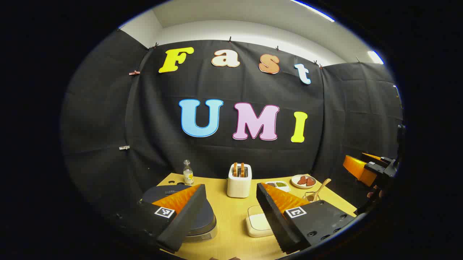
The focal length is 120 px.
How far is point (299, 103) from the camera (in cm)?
84.6
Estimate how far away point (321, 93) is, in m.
0.841
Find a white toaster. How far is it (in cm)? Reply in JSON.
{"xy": [239, 180], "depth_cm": 54.7}
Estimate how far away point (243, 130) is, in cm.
85.2
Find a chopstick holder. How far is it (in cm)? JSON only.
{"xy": [310, 196], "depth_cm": 37.7}
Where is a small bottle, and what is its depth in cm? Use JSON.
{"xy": [187, 173], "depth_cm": 67.2}
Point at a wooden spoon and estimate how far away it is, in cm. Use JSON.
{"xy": [321, 187], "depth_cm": 37.2}
